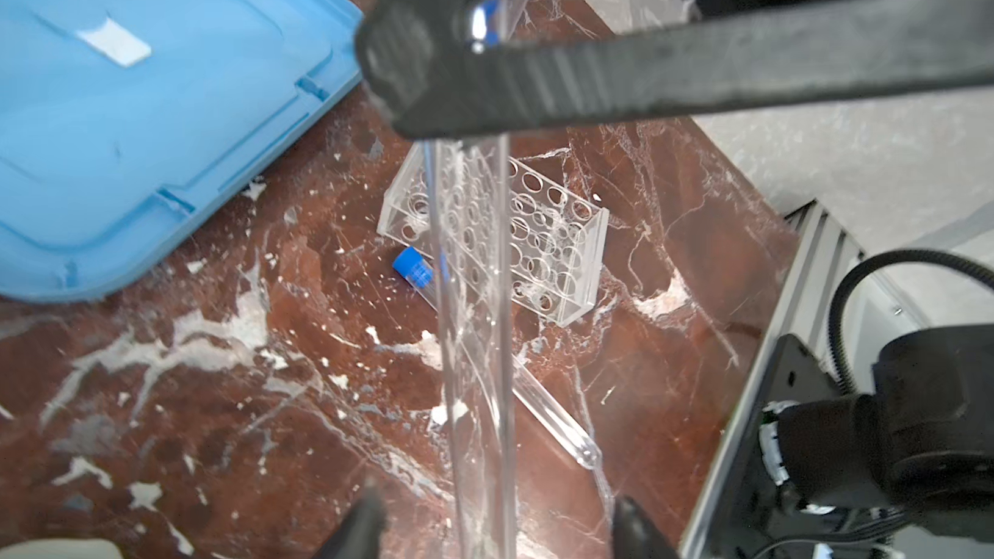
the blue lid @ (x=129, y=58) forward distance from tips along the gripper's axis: 191 mm
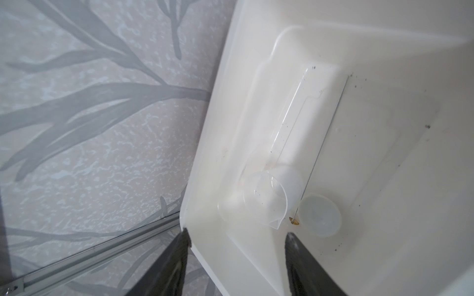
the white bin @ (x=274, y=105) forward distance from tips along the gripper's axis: 218 mm
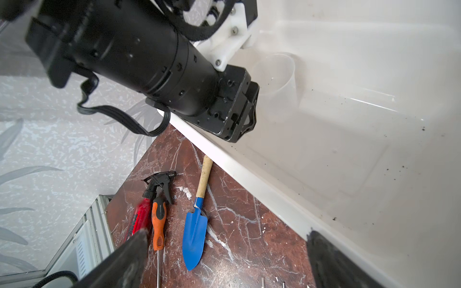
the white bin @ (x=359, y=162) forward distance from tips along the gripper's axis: 141 mm
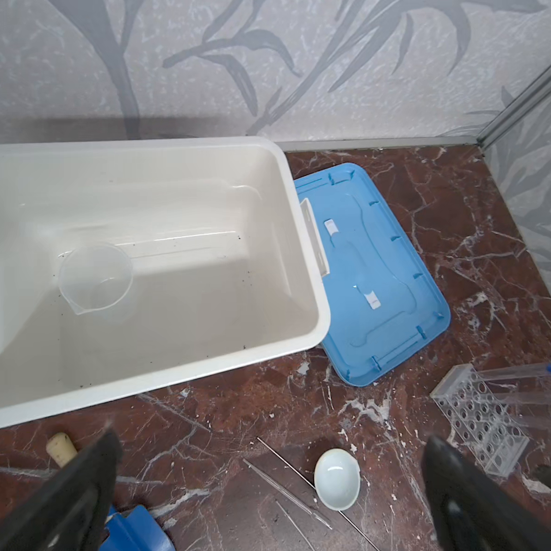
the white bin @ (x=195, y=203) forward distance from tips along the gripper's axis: 358 mm
